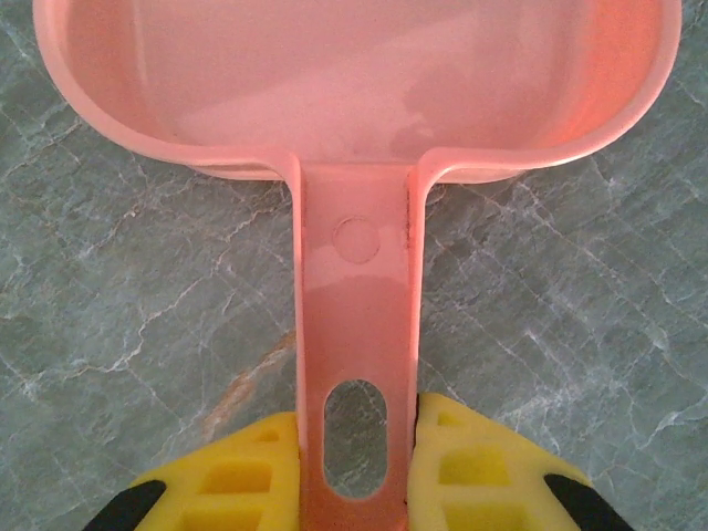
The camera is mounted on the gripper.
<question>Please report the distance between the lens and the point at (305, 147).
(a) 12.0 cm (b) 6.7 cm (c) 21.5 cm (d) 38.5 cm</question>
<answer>a</answer>
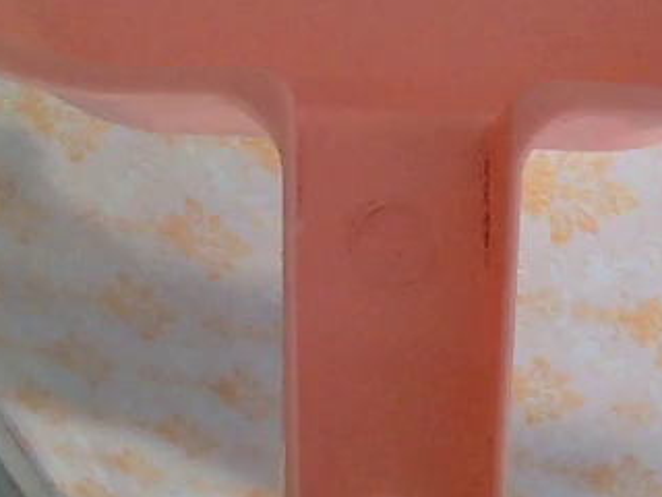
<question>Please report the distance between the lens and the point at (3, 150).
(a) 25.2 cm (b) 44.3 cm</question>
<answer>b</answer>
